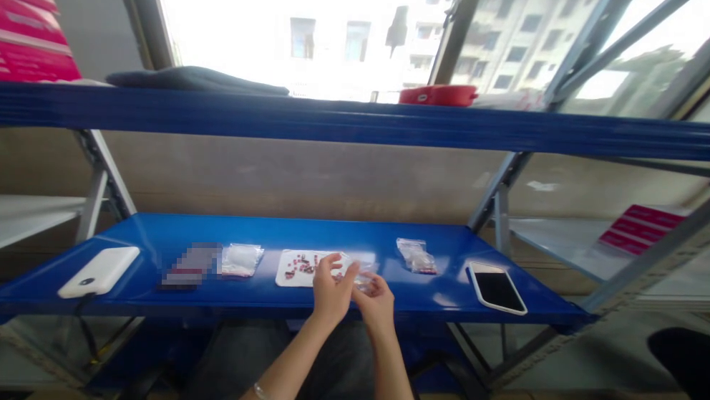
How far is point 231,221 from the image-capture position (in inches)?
30.23

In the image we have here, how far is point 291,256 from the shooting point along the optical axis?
1.738ft

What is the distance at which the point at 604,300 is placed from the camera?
49.8cm

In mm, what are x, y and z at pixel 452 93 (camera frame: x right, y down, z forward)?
(102, -153, 271)

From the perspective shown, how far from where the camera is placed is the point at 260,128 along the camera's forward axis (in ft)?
0.739

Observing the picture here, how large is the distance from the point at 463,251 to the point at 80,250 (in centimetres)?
116.7

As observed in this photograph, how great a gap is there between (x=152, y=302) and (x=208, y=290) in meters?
0.108

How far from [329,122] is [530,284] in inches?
27.26

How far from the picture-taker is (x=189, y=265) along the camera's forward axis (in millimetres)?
443

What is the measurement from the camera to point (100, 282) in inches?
13.33

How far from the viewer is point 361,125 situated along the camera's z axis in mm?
231

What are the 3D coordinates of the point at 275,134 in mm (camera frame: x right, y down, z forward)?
(-82, -89, 226)

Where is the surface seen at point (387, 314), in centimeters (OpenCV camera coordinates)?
(4.6, 22.7, 34.7)

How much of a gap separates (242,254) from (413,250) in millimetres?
411

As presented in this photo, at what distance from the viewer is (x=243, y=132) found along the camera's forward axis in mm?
225

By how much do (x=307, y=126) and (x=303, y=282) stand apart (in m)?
0.398

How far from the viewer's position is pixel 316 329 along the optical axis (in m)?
0.296
